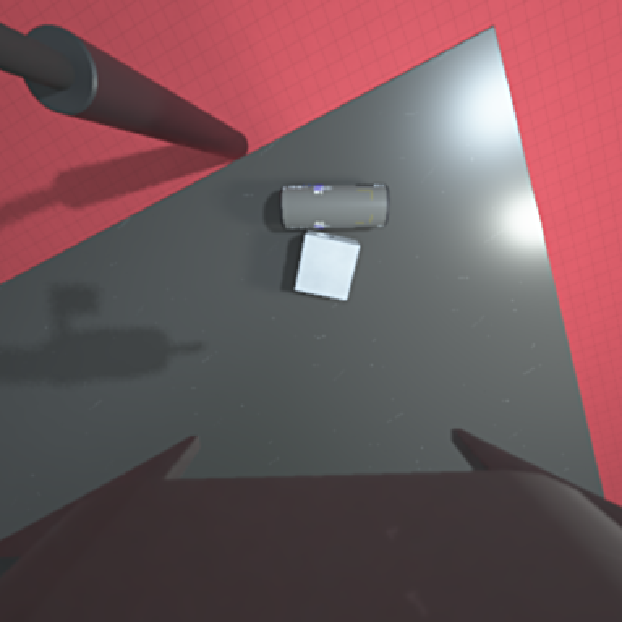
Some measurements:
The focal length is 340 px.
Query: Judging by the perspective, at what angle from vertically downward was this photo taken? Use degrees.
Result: 21 deg.
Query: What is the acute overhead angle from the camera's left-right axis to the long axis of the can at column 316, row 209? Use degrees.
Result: 2 deg.
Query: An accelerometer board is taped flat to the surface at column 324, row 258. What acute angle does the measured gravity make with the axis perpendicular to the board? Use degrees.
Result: 0 deg.
